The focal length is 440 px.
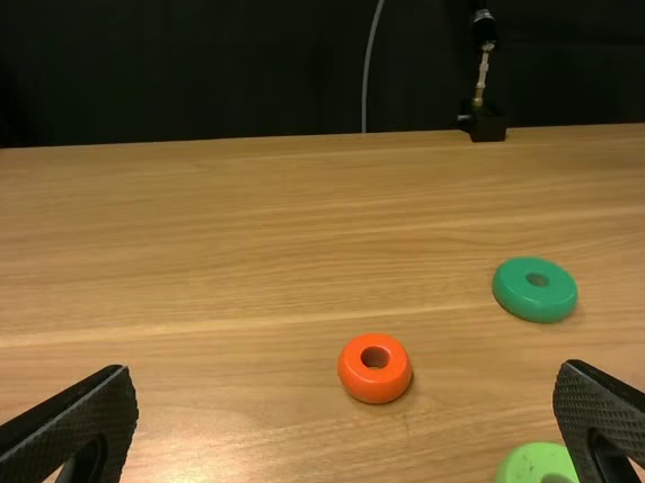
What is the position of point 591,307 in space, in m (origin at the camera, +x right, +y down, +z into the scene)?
(0.197, 0.049, 0.316)

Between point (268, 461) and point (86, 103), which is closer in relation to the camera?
point (268, 461)

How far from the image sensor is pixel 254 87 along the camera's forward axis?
2.164ft

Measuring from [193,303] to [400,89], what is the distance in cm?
49.6

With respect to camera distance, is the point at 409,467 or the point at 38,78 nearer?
the point at 409,467

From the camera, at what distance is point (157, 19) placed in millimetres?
597

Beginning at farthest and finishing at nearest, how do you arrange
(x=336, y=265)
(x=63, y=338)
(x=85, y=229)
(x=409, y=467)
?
(x=85, y=229), (x=336, y=265), (x=63, y=338), (x=409, y=467)

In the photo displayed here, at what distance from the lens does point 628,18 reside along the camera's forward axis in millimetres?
645

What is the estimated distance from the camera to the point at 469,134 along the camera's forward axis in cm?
59.4

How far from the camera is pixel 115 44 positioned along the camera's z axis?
0.610 m

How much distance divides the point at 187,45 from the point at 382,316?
0.506 metres

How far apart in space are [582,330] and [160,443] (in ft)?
0.907

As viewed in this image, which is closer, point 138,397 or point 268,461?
point 268,461

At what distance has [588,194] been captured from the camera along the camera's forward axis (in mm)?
457

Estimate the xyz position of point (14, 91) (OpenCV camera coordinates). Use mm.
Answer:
(-443, -216, 637)

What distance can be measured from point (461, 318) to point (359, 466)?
13.2 centimetres

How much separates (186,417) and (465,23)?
62.7 cm

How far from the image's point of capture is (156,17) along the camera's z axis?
0.595m

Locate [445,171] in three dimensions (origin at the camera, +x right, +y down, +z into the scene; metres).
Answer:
(0.143, -0.081, 0.505)

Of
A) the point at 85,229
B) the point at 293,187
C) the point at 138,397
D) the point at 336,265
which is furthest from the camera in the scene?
the point at 293,187

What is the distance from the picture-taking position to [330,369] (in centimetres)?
27.8

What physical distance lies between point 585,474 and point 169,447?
8.64 inches

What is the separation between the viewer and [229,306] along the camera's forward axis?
1.071ft
